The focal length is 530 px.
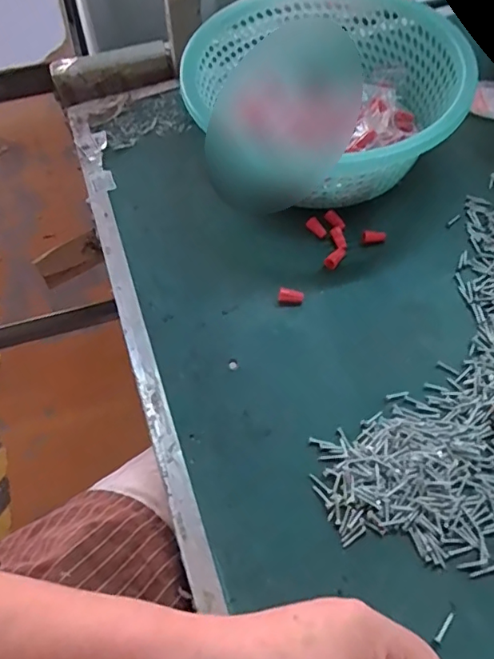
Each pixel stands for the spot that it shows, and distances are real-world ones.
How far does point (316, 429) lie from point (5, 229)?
1349mm

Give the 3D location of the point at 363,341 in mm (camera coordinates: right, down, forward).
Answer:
(102, 10, 475)

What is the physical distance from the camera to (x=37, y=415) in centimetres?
126.2

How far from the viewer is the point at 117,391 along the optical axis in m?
1.246

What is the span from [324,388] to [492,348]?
0.146 meters

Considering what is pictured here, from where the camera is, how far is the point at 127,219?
549mm

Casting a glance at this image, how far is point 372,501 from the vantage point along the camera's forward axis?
0.402 meters

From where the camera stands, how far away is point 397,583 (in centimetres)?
38.2

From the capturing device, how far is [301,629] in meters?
0.246

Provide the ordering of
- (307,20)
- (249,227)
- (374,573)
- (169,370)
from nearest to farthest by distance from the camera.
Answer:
(374,573)
(169,370)
(249,227)
(307,20)

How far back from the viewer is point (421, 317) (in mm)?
485

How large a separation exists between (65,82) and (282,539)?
0.589m

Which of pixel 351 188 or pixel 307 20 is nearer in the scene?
pixel 351 188

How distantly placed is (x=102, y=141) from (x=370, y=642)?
0.550 metres

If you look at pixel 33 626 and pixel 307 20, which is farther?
pixel 307 20

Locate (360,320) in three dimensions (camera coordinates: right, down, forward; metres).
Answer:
(0.102, -0.009, 0.486)

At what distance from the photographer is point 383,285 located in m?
0.505

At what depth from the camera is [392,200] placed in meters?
0.543

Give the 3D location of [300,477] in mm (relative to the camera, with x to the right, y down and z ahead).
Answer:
(40, 113, 420)

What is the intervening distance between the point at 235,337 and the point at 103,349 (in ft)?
2.680

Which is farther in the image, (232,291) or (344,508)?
(232,291)

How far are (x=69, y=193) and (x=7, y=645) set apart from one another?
1.387 metres

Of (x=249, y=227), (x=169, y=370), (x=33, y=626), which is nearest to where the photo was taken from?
(x=33, y=626)
